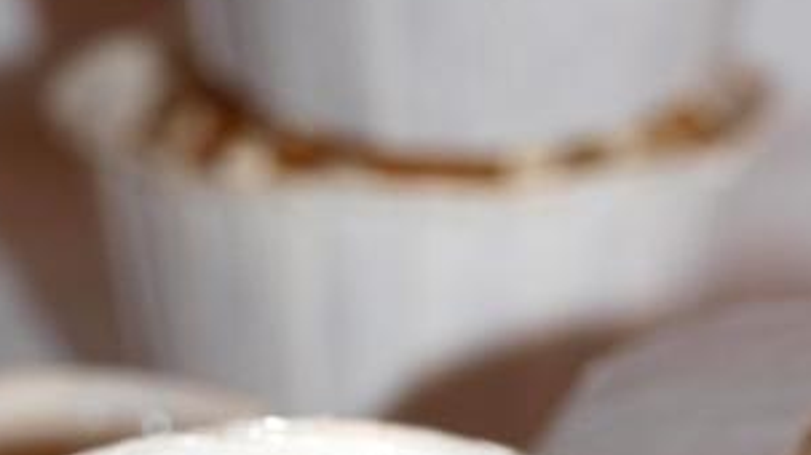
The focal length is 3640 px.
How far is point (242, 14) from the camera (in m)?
0.337
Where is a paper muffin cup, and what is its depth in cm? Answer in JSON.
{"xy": [370, 250], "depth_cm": 33.7}
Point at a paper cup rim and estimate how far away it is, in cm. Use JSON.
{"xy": [153, 73], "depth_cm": 36.6}
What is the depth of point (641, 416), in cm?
27.4
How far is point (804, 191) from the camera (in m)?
0.433
